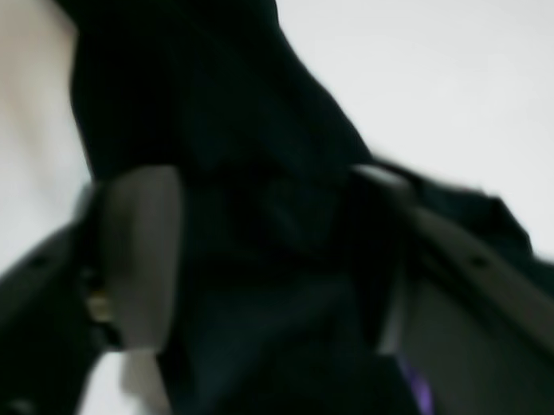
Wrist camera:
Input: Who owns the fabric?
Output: Can't tell from the photo
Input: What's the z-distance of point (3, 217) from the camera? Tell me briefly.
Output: 0.21 meters, roughly.
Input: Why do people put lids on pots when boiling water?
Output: To trap heat so it boils faster
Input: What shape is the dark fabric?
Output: Irregular, with creases and folds
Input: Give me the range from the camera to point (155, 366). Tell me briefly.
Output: Around 0.21 meters.
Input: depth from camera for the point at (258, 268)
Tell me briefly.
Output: Estimated at 0.23 meters.
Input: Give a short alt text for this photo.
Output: Dark crumpled fabric on a pale surface
